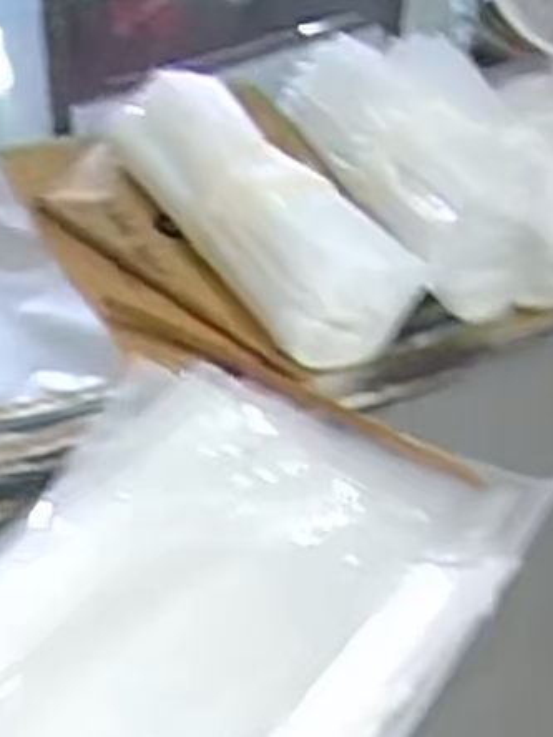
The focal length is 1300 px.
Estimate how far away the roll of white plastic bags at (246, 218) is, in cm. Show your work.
Endpoints: (119, 103), (389, 343)
Real size ≈ 20.3 cm
Size in the image = sqrt((389 - 119)^2 + (343 - 103)^2) = 361 px
Depth = focal length * real size / size in the image = 1300 * 20.3 / 361 = 73.1 cm
